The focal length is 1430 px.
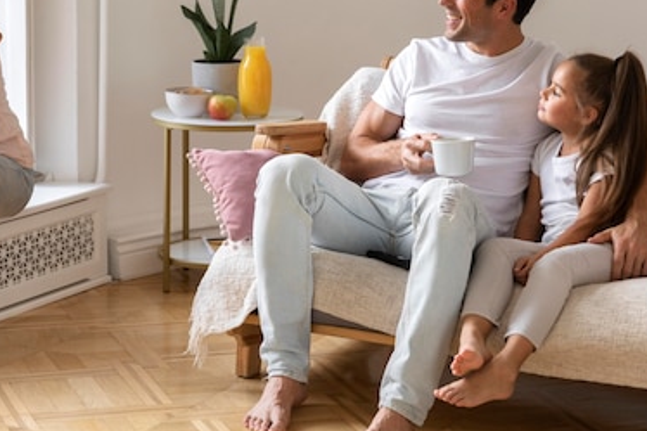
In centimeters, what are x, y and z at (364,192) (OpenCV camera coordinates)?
(10, -5, 347)

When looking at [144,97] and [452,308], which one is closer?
[452,308]

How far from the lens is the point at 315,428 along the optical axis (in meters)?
3.28

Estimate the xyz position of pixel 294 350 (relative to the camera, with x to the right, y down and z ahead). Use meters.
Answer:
(-0.07, 0.31, 3.32)

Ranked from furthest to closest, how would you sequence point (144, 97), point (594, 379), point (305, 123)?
point (144, 97) > point (305, 123) > point (594, 379)

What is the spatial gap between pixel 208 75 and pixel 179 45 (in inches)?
13.8

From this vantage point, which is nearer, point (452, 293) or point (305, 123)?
point (452, 293)

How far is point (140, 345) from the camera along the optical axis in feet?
12.5

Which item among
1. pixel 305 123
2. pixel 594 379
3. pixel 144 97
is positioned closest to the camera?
pixel 594 379

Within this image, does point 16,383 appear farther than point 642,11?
No

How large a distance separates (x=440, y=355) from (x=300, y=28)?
1.88m

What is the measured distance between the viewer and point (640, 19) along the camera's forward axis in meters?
4.91

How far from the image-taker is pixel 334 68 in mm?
4829

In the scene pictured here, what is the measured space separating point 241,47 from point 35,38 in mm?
635

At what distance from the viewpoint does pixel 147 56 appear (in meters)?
4.46

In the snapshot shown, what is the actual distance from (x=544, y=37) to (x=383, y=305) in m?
1.99

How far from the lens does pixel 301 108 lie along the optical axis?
15.8ft

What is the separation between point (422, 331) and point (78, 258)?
1.48 m

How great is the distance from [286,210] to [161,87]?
4.50ft

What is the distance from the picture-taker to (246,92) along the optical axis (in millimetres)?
4136

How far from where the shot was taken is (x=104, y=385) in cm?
349

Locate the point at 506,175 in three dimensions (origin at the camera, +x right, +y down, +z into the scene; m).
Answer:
(0.44, -0.10, 3.49)

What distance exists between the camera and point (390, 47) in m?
4.90
